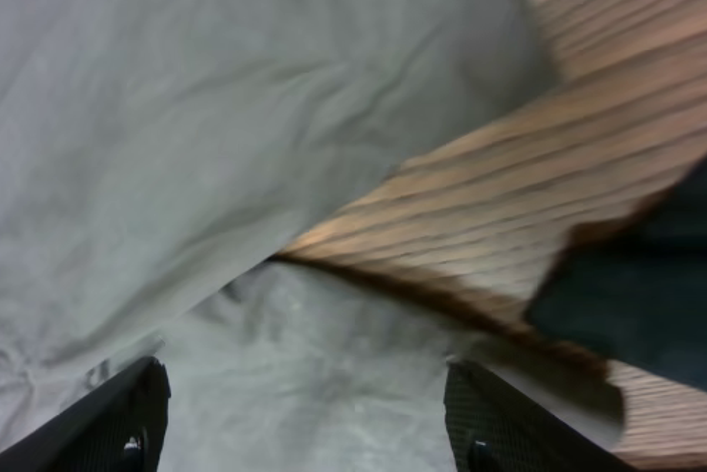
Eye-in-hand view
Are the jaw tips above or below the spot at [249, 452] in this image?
Above.
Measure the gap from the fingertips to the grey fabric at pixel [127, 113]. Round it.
6 inches.
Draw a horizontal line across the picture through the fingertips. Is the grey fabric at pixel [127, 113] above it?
Yes.
